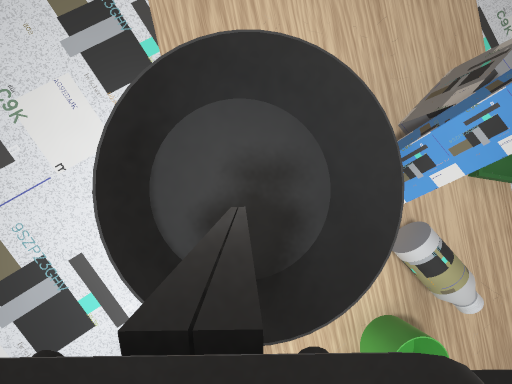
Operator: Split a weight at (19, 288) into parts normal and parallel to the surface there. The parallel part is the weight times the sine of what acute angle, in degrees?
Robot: 0
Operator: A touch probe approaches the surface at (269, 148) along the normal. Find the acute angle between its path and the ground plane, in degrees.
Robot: 90
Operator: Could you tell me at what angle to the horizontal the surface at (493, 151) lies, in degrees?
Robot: 47
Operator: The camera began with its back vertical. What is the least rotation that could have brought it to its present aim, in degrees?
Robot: 80
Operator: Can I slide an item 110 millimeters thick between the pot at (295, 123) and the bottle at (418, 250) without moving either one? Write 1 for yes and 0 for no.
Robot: 0
